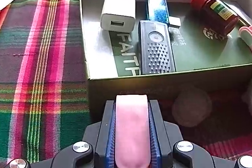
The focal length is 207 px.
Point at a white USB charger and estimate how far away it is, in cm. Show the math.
Location: (118, 16)
Endpoints: (101, 11), (135, 14)
Size in the image = sqrt((135 - 101)**2 + (14 - 11)**2) = 34 px
Physical size ~ 3.2 cm
Distance from the camera = focal length * physical size / size in the image = 207 * 3.2 / 34 = 19.5 cm
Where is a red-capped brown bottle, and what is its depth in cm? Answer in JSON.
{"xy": [214, 13], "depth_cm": 21.6}
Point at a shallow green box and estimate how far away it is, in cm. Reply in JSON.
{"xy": [197, 82], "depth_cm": 14.9}
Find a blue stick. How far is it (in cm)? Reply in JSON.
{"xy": [158, 8], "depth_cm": 21.5}
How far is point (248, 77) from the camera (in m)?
0.167
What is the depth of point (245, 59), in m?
0.208
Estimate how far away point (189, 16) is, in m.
0.242
